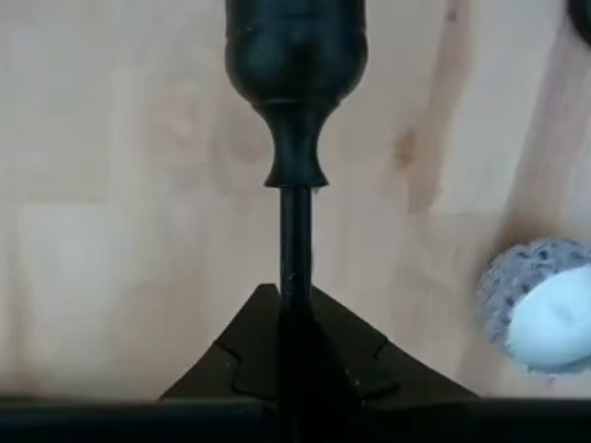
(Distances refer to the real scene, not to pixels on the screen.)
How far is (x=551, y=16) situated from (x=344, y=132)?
0.311 ft

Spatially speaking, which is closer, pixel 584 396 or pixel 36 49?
pixel 36 49

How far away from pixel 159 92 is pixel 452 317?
0.190m

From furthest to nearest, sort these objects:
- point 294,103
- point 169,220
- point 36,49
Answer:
point 169,220, point 36,49, point 294,103

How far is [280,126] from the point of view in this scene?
3.32 inches

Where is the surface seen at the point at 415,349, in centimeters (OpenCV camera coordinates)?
(6.5, 7.1, 26.8)

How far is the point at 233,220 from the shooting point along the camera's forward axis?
0.741 feet

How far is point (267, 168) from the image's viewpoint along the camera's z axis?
0.217 metres

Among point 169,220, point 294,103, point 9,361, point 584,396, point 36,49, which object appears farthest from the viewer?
point 584,396

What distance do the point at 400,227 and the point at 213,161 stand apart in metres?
0.097

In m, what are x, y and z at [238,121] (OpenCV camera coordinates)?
(-0.026, -0.045, 0.207)

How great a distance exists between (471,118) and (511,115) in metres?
0.018

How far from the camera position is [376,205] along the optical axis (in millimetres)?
231

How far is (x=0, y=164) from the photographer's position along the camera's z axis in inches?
7.95

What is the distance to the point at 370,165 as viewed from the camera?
22.2 cm

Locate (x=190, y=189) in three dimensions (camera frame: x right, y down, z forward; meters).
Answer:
(-0.051, -0.015, 0.217)

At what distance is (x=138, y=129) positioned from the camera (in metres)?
0.203

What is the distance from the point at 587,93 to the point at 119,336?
0.255 metres

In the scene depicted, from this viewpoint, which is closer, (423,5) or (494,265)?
(423,5)

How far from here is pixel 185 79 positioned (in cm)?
19.7

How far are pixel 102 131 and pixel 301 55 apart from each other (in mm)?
152

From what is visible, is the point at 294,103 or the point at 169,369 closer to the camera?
the point at 294,103

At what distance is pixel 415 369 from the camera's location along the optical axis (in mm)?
68
